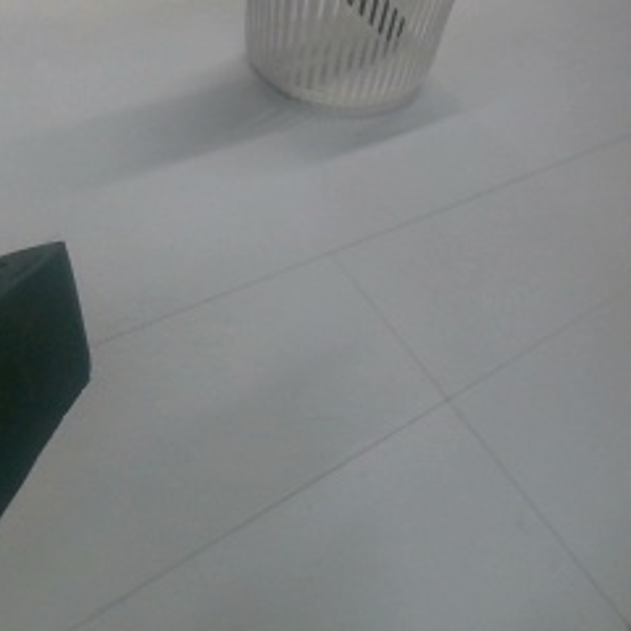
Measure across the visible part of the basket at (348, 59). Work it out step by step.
Real span ≈ 11.5 cm
Edges: (248, 56), (435, 56)
Span in the image = 435 - 248 = 187 px
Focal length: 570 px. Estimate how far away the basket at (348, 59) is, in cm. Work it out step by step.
Distance = focal length × real span / span in the image = 570 × 11.5 / 187 = 35.1 cm
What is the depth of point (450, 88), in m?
0.396
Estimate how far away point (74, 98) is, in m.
0.316
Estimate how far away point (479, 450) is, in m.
0.239
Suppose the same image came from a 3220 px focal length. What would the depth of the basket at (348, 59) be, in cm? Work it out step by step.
Distance = focal length × real span / span in the image = 3220 × 11.5 / 187 = 198.0 cm
